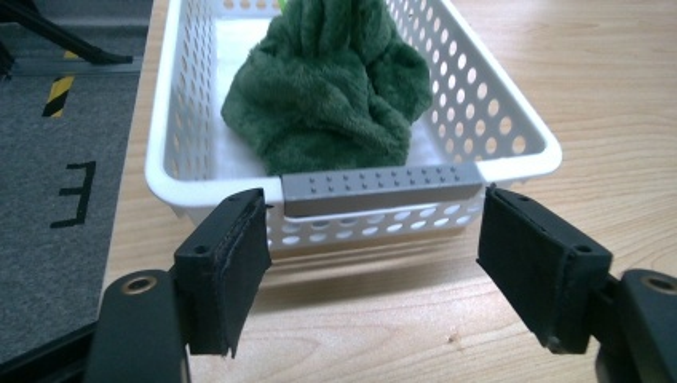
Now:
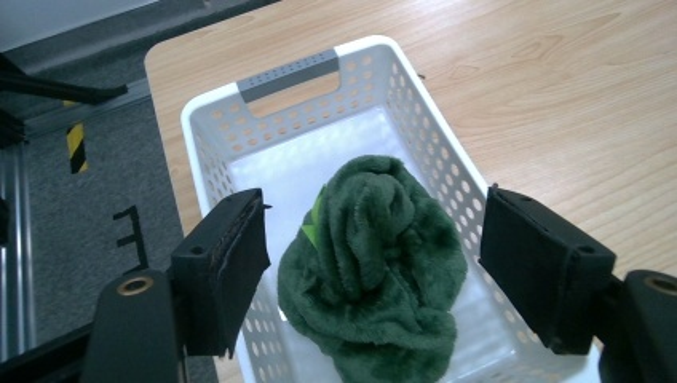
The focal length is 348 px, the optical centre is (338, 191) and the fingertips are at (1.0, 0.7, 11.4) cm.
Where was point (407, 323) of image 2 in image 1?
[358, 99]
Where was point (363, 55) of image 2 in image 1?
out of view
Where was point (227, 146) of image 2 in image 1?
[218, 0]
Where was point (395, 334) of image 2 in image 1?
[340, 102]
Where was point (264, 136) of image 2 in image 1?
[257, 3]
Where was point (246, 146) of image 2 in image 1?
[238, 6]
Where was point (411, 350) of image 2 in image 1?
[355, 131]
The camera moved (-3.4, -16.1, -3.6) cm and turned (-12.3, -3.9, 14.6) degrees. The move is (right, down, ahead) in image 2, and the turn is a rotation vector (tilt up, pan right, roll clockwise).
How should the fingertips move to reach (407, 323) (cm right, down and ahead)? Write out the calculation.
Same point in image 1: (358, 99)
Lens distortion: small
Without the rotation = (358, 99) rotated by (12.3, 3.9, -14.6) degrees = (348, 8)
Parallax in y = 8 - 323 = -315 px
Pixels from centre = 8 - 191 = -183 px
Depth = (focal length × move down - pixels from centre × move ahead) / parallax = (348 × (-16.1) - (-183) × (-3.6)) / (-315) = (-5602.8 - 658.8) / (-315) = -6261.6 / (-315) = 19.9 cm
Right of the camera = (x - centre x) × depth / focal length = (407 - 338) × 19.9 / 348 = 3.9 cm
Down from the camera = (y - centre y) × depth / focal length = (323 - 191) × 19.9 / 348 = 7.5 cm
From the fingertips = (right, down, depth) - fingertips = (3.9, 7.5, 19.9) - (1.0, 0.7, 11.4) = (2.9, 6.8, 8.5) cm
Would the fingertips close on that exact spot? no
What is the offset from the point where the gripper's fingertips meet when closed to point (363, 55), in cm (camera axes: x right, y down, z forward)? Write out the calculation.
Same point in image 1: out of view, so can't triangulate
Depth ≈ 27.4 cm
Right of the camera = (x - centre x) × depth / focal length = (363 - 338) × 27.4 / 348 = 2.0 cm
Down from the camera = (y - centre y) × depth / focal length = (55 - 191) × 27.4 / 348 = -10.7 cm
From the fingertips = (right, down, depth) - fingertips = (2.0, -10.7, 27.4) - (1.0, 0.7, 11.4) = (1.0, -11.4, 16.0) cm
Would the fingertips close on that exact spot? no
